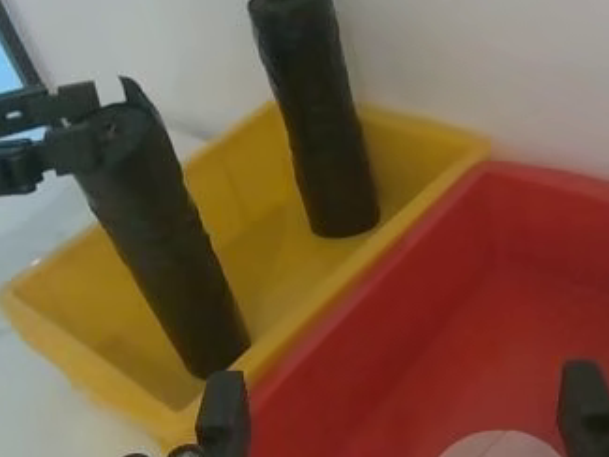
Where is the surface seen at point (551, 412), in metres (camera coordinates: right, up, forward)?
(0.118, -0.088, 0.338)

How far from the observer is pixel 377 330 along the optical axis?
0.35 m

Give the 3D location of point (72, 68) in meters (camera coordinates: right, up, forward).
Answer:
(-0.234, 0.162, 0.778)

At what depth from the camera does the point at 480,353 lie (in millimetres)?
378

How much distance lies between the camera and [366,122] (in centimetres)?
46.9

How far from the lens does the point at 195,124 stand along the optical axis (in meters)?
0.66

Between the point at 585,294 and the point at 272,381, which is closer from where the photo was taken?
the point at 272,381

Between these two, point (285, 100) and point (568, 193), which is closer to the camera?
point (568, 193)

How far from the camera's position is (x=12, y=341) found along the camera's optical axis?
491mm

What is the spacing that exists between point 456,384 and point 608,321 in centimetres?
8.7

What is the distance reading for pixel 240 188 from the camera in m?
0.51

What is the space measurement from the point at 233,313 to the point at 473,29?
7.92 inches

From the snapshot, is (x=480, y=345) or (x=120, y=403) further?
(x=480, y=345)

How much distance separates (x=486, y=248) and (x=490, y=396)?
92 mm

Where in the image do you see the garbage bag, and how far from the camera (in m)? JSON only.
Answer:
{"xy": [165, 240], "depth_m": 0.363}

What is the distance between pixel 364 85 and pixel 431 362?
18.9cm

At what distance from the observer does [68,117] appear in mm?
349

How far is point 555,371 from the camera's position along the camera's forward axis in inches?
14.02
